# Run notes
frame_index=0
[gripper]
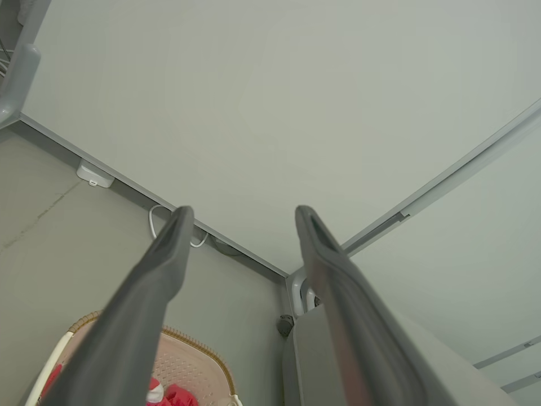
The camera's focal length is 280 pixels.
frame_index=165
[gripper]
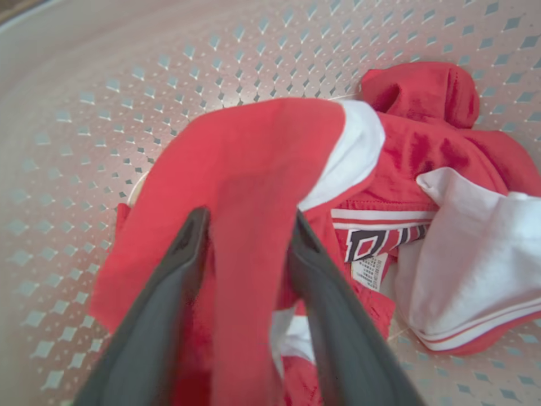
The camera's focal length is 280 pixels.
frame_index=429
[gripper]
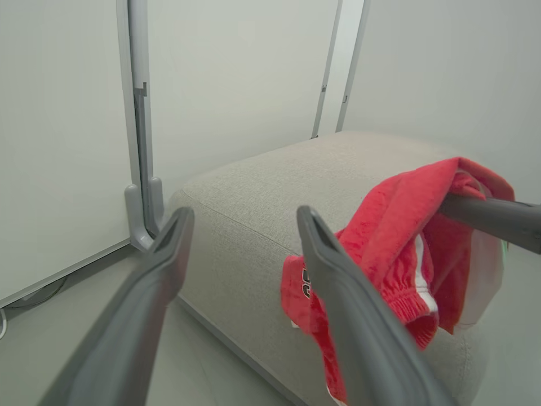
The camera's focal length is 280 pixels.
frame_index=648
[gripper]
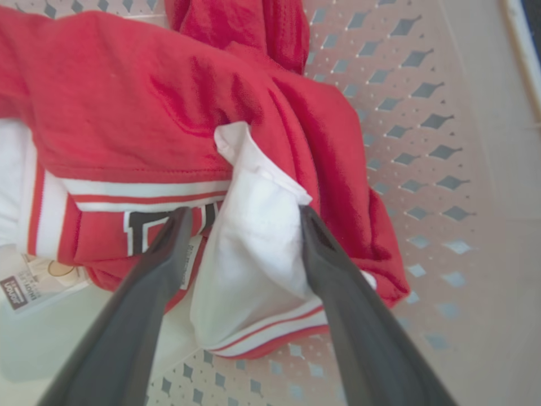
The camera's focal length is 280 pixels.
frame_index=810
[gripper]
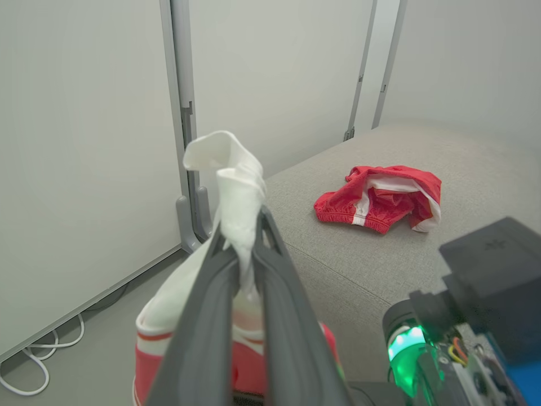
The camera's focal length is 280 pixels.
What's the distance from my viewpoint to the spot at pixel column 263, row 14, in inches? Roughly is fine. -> 31 in
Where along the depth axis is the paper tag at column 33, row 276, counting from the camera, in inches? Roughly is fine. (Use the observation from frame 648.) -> 6 in
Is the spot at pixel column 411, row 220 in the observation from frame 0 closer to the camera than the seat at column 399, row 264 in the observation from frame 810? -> no
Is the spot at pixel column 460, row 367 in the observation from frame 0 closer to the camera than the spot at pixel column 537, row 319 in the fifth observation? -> no
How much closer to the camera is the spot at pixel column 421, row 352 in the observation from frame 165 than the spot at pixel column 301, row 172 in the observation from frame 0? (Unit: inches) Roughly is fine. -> 23 in
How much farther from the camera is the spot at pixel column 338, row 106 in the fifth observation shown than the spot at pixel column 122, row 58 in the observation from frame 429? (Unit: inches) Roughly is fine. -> 30 in
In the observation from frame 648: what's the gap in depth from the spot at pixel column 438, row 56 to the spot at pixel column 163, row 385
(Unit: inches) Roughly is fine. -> 2 in
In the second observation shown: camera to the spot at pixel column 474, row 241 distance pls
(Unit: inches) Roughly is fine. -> 5 in
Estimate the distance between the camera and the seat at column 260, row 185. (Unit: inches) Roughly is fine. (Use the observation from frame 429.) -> 21 in
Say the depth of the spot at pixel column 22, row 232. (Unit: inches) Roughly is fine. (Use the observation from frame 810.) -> 20 in
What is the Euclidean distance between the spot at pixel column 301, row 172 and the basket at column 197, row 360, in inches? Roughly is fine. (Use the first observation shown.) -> 20 in
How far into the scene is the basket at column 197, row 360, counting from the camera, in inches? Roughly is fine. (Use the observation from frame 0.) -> 19 in
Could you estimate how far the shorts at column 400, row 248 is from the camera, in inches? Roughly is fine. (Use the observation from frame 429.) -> 6 in
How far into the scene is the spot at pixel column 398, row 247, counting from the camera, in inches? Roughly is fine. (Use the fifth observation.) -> 18 in
